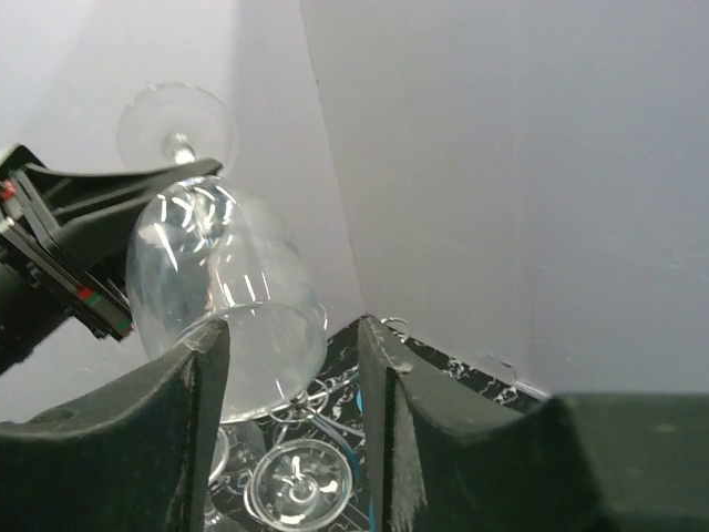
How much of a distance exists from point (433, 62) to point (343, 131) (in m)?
0.238

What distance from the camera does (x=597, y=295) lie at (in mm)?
665

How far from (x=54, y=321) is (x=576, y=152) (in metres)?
0.589

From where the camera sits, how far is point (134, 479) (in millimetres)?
68

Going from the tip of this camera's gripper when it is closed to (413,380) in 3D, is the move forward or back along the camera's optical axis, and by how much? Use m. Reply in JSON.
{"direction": "back", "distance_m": 0.056}

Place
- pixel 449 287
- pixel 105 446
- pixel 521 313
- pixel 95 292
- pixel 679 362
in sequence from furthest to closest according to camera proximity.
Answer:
pixel 449 287
pixel 521 313
pixel 679 362
pixel 95 292
pixel 105 446

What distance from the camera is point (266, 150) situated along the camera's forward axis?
0.842 metres

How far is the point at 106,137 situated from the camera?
671 mm

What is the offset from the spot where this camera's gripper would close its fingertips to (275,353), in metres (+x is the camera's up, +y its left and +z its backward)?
(-0.010, 0.007, -0.009)

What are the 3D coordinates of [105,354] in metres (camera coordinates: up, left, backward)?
(-0.143, 0.403, -0.744)

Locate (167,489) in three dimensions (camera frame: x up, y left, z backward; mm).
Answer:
(-40, 34, -83)

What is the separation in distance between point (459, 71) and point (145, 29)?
451 millimetres

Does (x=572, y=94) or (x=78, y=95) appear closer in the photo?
(x=572, y=94)

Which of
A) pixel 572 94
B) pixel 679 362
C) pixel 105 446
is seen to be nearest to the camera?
pixel 105 446

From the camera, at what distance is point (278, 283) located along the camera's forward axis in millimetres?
161

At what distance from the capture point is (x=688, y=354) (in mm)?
608

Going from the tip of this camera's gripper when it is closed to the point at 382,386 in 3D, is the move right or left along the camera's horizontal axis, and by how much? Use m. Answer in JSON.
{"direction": "right", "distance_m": 0.026}

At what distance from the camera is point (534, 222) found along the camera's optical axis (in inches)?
27.19

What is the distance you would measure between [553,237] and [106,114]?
2.140ft

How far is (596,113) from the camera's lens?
571 millimetres

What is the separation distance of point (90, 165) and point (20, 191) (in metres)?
0.493

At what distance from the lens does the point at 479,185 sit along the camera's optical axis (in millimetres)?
732

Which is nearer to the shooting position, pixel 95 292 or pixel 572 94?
pixel 95 292

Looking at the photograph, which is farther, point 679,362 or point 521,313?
point 521,313

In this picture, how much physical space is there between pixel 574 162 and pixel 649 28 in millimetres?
159

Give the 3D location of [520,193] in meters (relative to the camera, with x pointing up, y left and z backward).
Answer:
(0.101, -0.228, -0.687)

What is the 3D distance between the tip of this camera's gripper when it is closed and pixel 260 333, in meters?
0.013
